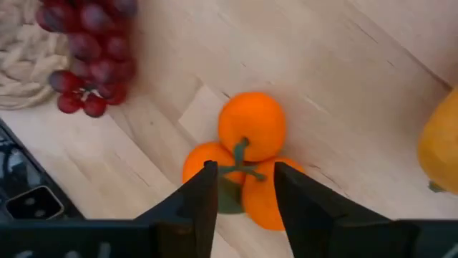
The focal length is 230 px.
| move to the yellow squash in tool frame (centimetres) | 7 to the right, then 2 up, then 1 back |
